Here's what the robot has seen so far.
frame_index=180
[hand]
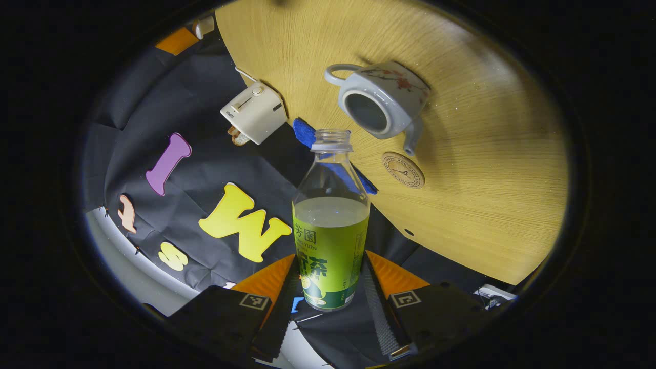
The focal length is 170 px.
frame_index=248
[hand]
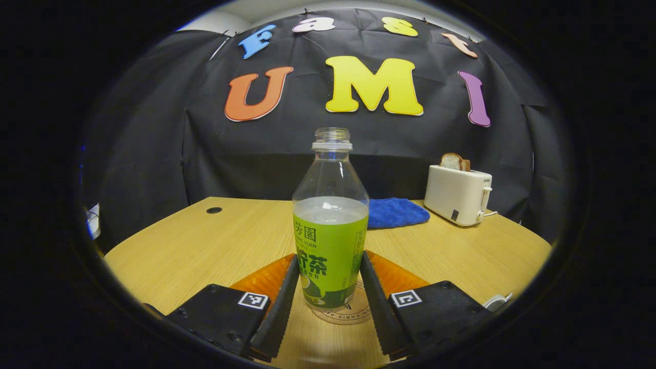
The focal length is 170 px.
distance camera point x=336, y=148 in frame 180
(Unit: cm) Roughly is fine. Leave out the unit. 11
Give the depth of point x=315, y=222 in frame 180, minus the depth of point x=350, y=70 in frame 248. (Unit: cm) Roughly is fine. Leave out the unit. -30
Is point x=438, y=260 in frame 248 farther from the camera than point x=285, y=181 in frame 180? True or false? false
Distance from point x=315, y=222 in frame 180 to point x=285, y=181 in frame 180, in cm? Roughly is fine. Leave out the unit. 50
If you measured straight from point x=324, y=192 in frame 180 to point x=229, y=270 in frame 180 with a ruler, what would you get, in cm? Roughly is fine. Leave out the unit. 85
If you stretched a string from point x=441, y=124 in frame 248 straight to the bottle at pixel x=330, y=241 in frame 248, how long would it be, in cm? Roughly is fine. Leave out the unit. 58
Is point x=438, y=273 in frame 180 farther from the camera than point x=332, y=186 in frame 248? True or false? true
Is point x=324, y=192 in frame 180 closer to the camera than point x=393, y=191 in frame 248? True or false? true
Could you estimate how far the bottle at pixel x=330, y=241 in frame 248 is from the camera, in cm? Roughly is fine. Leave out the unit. 10
